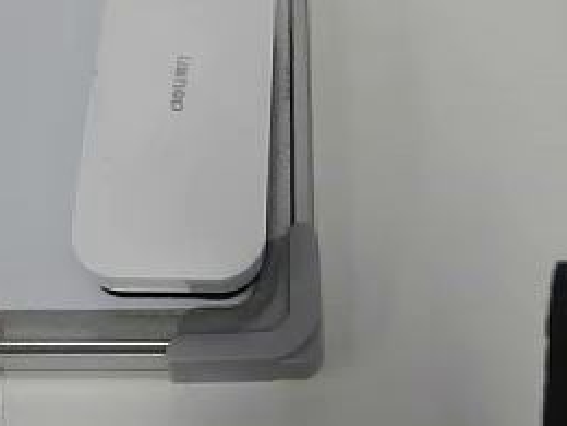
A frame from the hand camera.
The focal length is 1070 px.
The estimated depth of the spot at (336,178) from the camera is 38.6 cm.
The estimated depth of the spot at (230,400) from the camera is 34.5 cm.
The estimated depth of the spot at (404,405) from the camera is 34.4 cm.
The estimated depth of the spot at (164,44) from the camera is 37.9 cm.
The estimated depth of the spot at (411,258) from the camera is 37.0 cm.
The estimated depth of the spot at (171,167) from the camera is 35.0 cm.
